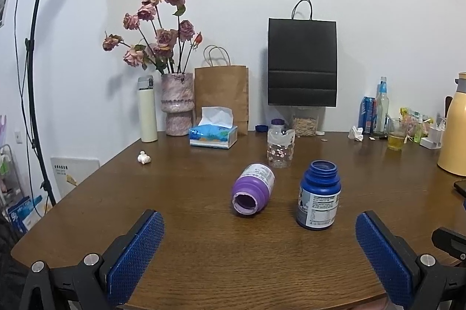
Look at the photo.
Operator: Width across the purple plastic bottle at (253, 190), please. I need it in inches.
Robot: I'd estimate 2.5 inches.
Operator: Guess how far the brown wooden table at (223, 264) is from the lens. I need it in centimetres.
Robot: 25.5 centimetres from the camera.
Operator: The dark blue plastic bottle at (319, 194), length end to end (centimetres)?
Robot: 10.7 centimetres, roughly.
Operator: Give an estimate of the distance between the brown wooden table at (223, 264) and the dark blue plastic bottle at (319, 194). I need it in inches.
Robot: They're about 6.3 inches apart.
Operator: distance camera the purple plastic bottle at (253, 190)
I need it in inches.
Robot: It's 13.6 inches away.
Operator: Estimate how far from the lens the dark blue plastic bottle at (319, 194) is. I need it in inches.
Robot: The dark blue plastic bottle at (319, 194) sits about 12.1 inches away.
